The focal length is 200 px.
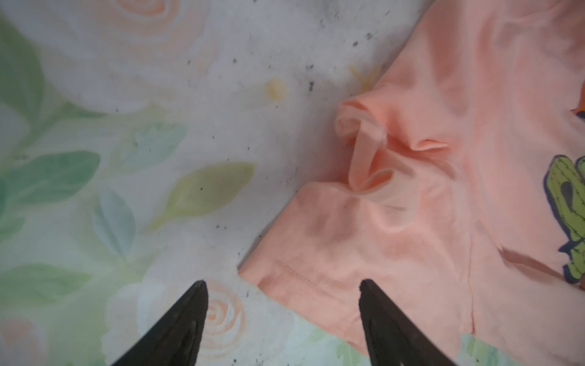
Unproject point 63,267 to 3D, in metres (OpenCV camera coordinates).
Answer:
(-0.117, 0.045, 0.108)

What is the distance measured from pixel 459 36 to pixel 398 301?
0.601 ft

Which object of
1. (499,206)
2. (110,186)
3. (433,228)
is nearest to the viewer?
(110,186)

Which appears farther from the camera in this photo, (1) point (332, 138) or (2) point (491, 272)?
(2) point (491, 272)

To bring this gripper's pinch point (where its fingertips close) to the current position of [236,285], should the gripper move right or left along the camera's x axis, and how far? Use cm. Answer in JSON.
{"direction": "left", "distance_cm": 3.0}

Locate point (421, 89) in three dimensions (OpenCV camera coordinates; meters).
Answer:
(0.083, -0.050, 0.126)

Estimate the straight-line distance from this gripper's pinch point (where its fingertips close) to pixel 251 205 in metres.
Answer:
0.05

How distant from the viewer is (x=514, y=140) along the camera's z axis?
0.17 m

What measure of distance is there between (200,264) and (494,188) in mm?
233

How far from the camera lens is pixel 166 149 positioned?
0.12 metres

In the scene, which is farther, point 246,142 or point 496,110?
point 496,110

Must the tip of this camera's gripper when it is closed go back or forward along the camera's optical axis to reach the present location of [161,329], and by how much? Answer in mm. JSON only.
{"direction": "back", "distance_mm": 29}

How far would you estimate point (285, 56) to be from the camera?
0.12 m

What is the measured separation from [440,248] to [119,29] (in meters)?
0.25

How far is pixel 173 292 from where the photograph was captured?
12.3 centimetres

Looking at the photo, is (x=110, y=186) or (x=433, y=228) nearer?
(x=110, y=186)

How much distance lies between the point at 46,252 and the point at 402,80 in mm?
218

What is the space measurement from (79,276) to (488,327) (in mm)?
320

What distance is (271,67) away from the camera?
0.407 feet

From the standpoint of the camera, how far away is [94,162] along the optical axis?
0.11m

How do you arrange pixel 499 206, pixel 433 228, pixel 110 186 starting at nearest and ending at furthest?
pixel 110 186 → pixel 433 228 → pixel 499 206

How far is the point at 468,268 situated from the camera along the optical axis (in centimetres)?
17.2

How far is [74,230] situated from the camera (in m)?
0.11

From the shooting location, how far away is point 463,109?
13.2 centimetres

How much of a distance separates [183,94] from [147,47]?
0.03 meters

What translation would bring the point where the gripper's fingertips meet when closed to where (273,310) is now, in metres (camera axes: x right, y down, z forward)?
(-0.007, 0.034, 0.045)

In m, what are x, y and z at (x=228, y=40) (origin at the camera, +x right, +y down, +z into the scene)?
(-0.032, -0.072, 0.117)
